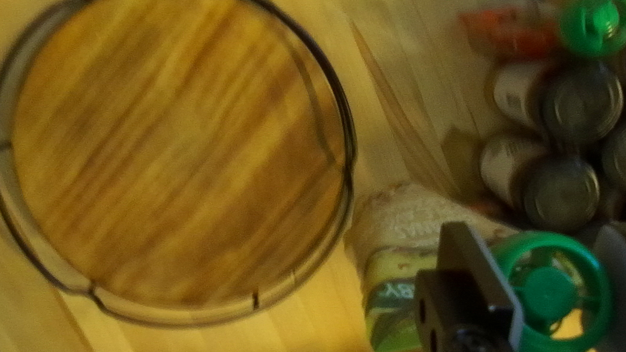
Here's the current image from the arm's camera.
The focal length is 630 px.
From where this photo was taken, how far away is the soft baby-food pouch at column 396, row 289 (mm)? 204 mm
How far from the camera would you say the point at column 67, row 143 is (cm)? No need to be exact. 42 cm
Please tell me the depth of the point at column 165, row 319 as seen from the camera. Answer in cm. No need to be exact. 48 cm
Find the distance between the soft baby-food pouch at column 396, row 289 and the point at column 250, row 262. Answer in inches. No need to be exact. 10 in
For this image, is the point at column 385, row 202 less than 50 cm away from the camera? yes
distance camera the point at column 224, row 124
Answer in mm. 424 mm
